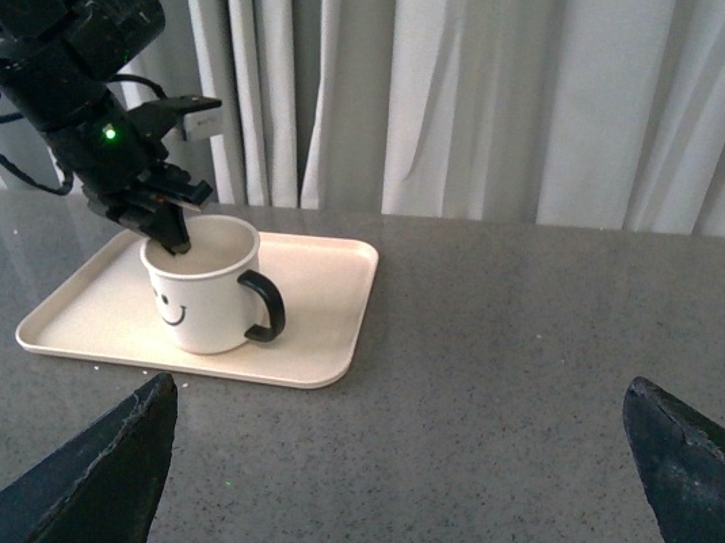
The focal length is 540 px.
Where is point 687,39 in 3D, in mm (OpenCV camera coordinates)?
(309, -220, 511)

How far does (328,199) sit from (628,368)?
0.41 metres

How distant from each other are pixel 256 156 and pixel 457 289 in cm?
30.5

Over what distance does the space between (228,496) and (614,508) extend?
24.8cm

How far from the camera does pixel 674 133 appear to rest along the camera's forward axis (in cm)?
55.5

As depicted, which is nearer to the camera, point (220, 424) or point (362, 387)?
point (220, 424)

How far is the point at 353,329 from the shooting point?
1.622 feet

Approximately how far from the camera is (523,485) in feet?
1.17

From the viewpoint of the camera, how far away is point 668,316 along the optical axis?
1.680 ft

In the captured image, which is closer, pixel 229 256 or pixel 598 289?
pixel 229 256

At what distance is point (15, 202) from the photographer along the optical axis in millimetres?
737

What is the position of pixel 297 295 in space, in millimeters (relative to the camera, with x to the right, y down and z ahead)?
(-65, 24, 540)

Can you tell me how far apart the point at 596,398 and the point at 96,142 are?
408 millimetres

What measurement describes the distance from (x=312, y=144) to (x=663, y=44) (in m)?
0.38

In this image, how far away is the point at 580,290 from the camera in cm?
55.1

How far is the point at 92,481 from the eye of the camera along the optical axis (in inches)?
2.81

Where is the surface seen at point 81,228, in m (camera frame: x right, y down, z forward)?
(-0.352, -0.054, 0.669)

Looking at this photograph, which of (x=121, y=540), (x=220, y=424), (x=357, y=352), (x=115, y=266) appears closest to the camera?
(x=121, y=540)

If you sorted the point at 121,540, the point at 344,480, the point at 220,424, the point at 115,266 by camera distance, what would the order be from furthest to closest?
the point at 115,266, the point at 220,424, the point at 344,480, the point at 121,540

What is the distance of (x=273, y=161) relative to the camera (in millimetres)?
682

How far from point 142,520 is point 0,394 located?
16.83 inches

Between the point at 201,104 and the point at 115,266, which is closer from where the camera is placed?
the point at 201,104

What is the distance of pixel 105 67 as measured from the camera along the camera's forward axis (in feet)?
1.09
